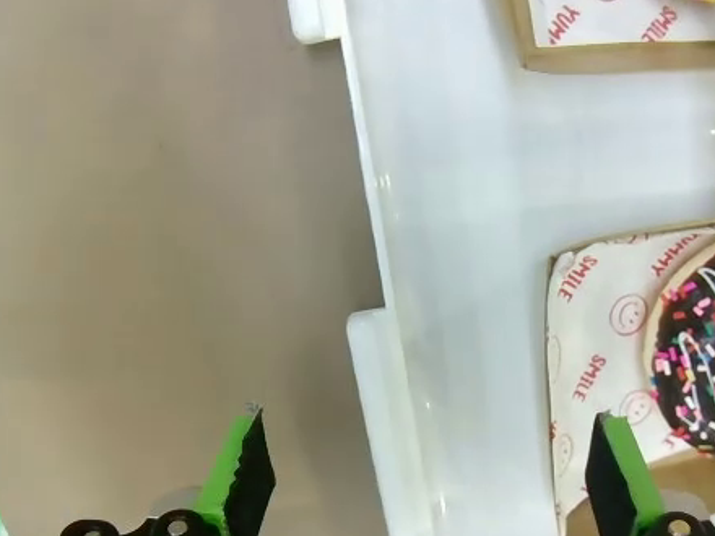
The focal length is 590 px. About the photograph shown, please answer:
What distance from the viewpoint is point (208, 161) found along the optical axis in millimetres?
229

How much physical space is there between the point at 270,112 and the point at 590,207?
0.426 feet

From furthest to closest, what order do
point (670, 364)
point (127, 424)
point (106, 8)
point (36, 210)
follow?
point (127, 424)
point (36, 210)
point (106, 8)
point (670, 364)

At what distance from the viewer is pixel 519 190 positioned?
21.6 cm

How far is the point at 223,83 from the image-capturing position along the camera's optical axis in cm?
22.2

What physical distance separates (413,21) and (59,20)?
0.502 ft

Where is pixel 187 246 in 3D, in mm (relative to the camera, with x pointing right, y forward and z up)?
(-71, 238, 9)

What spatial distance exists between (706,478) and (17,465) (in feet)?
1.156

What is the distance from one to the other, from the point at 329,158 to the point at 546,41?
0.095 m

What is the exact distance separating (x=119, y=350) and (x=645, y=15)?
0.867ft

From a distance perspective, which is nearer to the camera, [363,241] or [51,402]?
[363,241]

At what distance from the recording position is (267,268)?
0.780 ft

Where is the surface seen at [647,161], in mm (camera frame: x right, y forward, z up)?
(113, 209, 43)

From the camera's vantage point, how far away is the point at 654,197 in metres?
0.211

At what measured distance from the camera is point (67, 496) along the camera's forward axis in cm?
27.6

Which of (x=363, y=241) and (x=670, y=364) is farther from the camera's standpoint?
(x=363, y=241)

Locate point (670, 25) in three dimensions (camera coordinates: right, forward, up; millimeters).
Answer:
(121, 194, 97)

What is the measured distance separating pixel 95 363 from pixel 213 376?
0.196ft

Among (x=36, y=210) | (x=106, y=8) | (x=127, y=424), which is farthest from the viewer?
(x=127, y=424)

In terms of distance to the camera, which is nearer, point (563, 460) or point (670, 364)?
point (670, 364)

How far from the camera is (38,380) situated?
0.260m

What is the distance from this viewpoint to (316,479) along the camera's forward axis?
260 mm

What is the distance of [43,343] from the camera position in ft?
0.836
